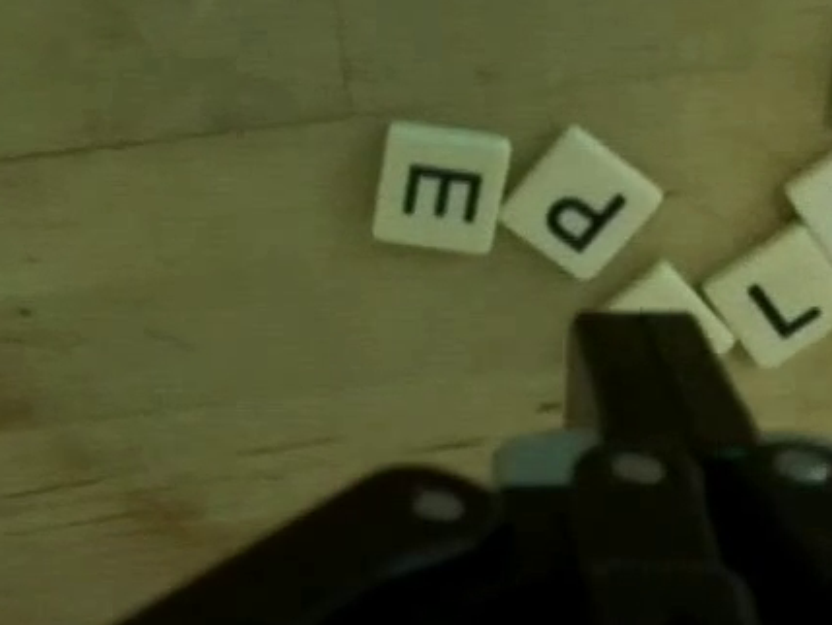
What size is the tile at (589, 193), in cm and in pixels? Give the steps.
True size ≈ 1.9 cm
Endpoints: (543, 254), (618, 157)
Size in pixels = √((618 - 543)² + (254 - 157)²) = 123 px
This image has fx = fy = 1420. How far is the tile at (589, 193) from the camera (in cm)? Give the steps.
Depth = focal length × true size / size in pixels = 1420 × 1.9 / 123 = 21.9 cm
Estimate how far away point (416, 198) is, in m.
0.219
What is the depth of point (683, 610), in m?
0.099
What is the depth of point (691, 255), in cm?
22.6
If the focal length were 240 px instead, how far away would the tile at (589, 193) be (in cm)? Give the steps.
Depth = focal length × true size / size in pixels = 240 × 1.9 / 123 = 3.7 cm
